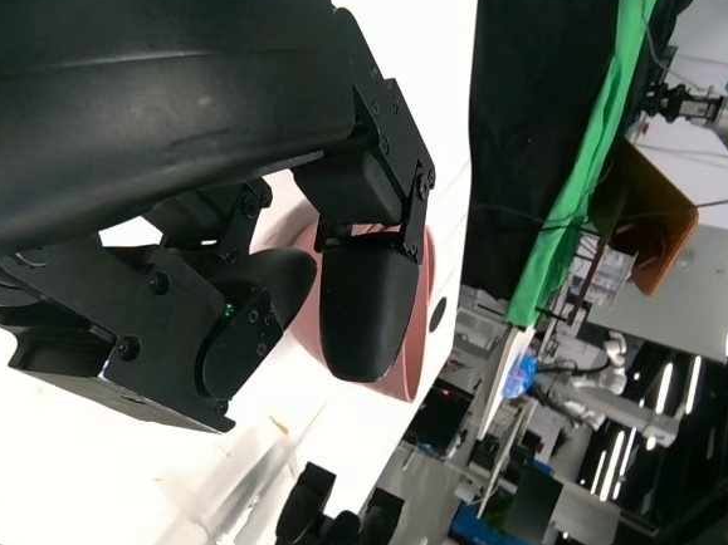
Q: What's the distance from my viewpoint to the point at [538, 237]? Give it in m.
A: 1.03m
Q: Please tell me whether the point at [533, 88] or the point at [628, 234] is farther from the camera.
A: the point at [628, 234]
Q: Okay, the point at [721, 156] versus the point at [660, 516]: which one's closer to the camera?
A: the point at [721, 156]
